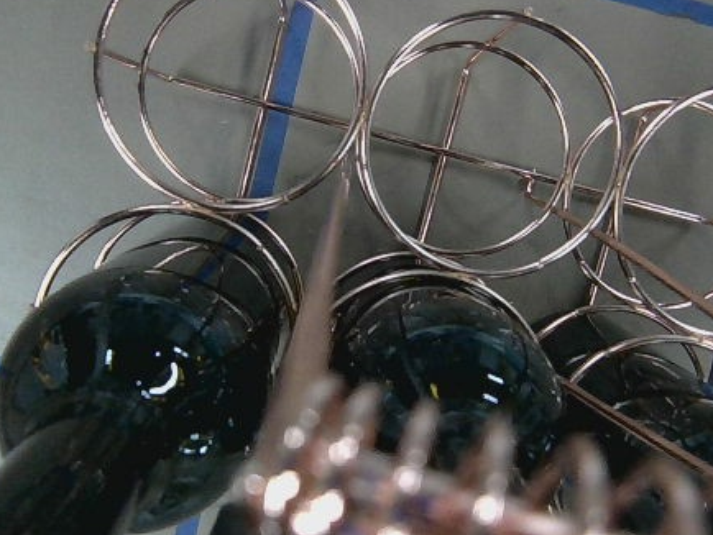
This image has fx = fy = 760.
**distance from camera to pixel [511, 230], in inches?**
Approximately 14.4 in.

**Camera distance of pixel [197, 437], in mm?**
Approximately 192 mm.

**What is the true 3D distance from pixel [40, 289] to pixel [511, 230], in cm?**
Close to 21.9 cm.

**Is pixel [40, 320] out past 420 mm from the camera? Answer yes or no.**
no

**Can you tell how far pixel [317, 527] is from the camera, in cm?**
9.7 cm or so.

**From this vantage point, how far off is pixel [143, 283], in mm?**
Looks like 206 mm.

